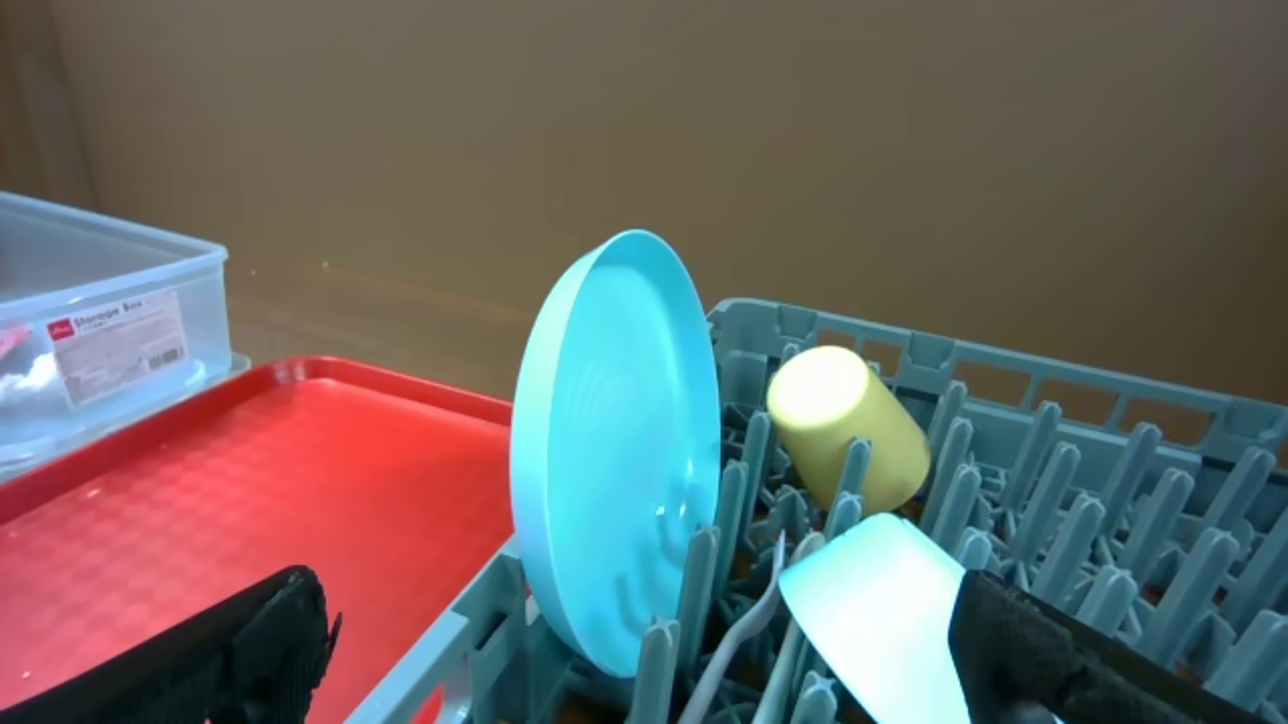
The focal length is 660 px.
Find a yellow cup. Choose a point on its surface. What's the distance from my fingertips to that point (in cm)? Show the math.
Where the fingertips would meet: at (636, 600), depth ≈ 9.5 cm
Yellow cup: at (834, 405), depth ≈ 33.2 cm
Forward = object depth − fingertip depth = 33.2 − 9.5 = 23.7 cm
Right of the fingertips ≈ 10.0 cm
Down from the fingertips ≈ -1.2 cm
Distance = √(forward² + right² + down²) = √(23.7² + 10.0² + (-1.2)²) = 25.8 cm
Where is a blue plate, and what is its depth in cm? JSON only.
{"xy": [614, 433], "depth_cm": 30.1}
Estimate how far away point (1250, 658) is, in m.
0.245
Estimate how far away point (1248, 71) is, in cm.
43.1
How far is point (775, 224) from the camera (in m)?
0.581
